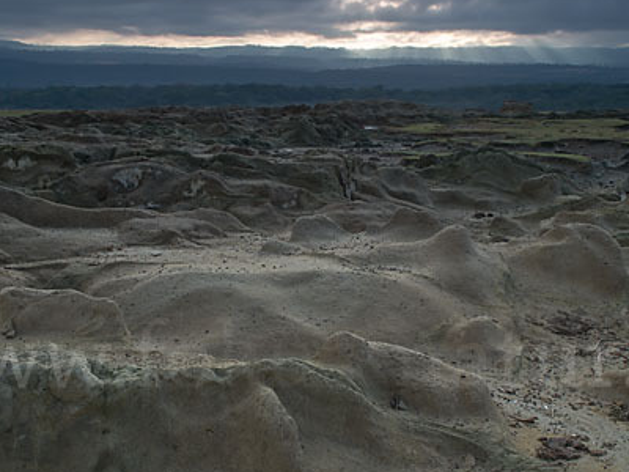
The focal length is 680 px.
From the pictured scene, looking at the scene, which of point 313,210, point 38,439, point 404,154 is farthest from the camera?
point 404,154

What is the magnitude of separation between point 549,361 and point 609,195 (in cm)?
952

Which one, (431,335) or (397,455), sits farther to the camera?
(431,335)

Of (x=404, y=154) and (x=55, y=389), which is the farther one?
(x=404, y=154)

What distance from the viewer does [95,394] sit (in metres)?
3.70

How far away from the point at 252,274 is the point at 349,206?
18.4 ft

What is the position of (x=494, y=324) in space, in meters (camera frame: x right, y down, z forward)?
(1.71, 0.85, 6.47)

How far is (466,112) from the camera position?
1655 inches

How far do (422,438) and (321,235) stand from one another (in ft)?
18.6

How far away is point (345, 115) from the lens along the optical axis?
3390cm

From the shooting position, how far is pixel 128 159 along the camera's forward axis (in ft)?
45.0

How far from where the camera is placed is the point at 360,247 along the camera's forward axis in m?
8.86

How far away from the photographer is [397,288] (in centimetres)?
689

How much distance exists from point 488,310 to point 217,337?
2983 millimetres

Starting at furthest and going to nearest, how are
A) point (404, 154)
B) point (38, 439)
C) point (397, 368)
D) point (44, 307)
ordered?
point (404, 154) > point (44, 307) > point (397, 368) > point (38, 439)

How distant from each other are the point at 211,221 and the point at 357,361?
6563mm

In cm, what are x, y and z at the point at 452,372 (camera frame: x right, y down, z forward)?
(101, 100, 498)

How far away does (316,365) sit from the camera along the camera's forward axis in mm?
4406

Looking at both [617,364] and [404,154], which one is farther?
[404,154]

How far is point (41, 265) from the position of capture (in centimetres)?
816

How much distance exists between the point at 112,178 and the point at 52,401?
30.6 feet

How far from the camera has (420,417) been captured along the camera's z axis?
449cm

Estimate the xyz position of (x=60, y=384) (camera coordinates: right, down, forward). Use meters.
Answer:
(-1.37, 0.80, 3.69)
